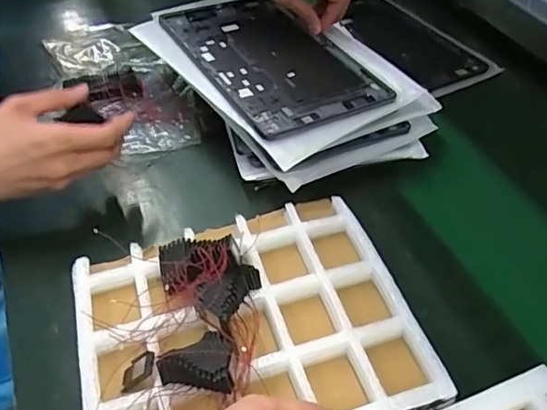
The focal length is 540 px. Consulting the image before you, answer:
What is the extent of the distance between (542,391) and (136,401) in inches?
11.36

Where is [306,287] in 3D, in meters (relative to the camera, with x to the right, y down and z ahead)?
(0.027, 0.068, 0.440)

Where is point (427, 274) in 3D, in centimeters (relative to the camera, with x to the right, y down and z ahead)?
(14.2, 6.4, 49.8)

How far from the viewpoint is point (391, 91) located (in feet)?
1.870

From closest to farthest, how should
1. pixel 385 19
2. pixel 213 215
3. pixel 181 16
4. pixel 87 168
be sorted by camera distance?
pixel 87 168
pixel 213 215
pixel 181 16
pixel 385 19

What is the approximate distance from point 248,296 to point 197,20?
379mm

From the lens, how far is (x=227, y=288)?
0.410 m

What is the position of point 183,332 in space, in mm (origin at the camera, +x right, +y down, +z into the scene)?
(-68, 97, 407)

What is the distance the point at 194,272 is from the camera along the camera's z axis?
419 millimetres

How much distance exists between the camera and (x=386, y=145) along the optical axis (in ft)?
1.846

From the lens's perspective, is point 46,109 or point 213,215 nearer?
point 46,109

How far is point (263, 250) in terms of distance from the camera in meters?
0.483

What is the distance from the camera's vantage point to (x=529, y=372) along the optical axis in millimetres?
396

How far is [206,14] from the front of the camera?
2.176 feet

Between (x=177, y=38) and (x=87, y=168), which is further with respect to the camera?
(x=177, y=38)

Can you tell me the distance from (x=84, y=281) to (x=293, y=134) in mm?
234

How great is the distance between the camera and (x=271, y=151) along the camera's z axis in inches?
19.77

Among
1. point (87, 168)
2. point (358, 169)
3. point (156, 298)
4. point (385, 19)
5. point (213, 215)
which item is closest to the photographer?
point (156, 298)

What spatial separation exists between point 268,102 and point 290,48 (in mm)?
117

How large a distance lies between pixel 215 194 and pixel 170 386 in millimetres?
227

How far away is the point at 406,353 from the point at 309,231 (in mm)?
135

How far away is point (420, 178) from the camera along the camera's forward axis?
23.31 inches
